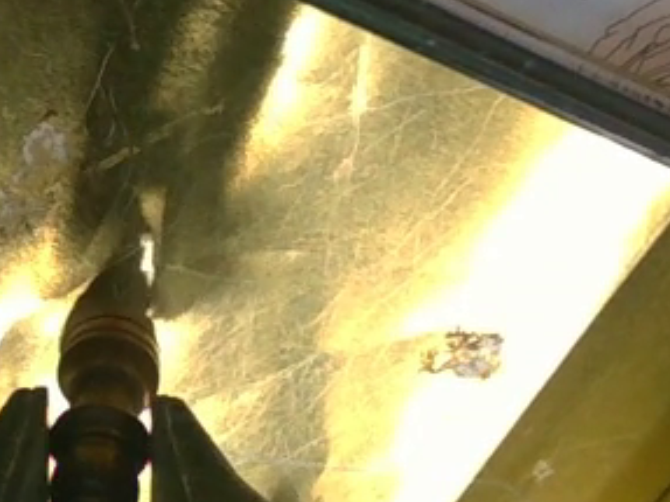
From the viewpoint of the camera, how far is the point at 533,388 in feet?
0.590

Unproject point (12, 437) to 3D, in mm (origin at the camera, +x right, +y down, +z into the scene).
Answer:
(-38, 22, 113)

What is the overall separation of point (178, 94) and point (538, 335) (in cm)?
7.2

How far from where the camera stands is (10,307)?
0.513ft

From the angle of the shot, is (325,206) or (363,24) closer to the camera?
(363,24)

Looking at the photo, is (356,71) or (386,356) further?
(386,356)

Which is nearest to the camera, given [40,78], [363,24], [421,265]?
[363,24]

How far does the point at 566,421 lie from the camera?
184 mm

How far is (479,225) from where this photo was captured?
0.538 ft

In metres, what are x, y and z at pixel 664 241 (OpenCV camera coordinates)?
(0.050, -0.001, 0.171)

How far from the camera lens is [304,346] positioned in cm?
16.9

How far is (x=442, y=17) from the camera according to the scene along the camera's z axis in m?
0.101

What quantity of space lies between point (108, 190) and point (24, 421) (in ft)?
0.145

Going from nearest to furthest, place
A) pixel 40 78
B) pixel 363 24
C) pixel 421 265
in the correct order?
pixel 363 24 → pixel 40 78 → pixel 421 265

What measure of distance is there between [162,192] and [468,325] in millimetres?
55

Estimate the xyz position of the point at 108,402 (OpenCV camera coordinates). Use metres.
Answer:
(-0.032, 0.022, 0.140)

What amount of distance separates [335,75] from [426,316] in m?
0.044

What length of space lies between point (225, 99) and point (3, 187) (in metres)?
0.036

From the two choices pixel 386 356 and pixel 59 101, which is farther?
pixel 386 356

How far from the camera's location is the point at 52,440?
0.449ft

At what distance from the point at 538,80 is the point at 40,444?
6.8 centimetres

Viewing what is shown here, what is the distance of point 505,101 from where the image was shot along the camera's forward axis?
15.6 cm

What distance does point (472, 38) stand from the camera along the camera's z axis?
0.333ft
